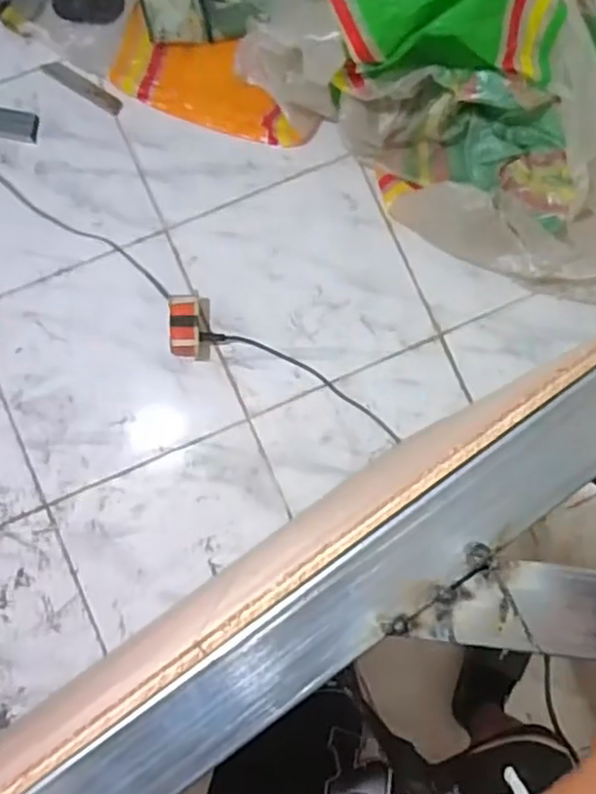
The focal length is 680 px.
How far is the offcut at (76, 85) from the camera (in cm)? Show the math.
Endpoints: (45, 63), (121, 110)
Actual size: about 16.9 cm
Size in the image = sqrt((121 - 45)^2 + (110 - 63)^2) = 89 px
Distance = focal length * actual size / size in the image = 680 * 16.9 / 89 = 129.1 cm
